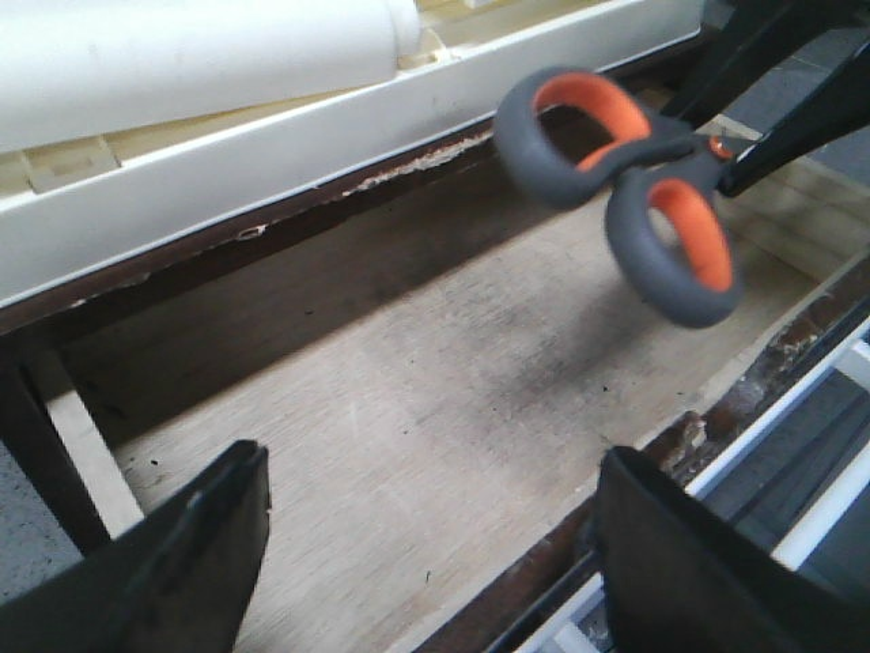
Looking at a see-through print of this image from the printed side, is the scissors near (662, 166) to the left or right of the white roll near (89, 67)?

right

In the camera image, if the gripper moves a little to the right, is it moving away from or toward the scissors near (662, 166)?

toward

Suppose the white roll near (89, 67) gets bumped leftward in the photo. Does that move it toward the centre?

no

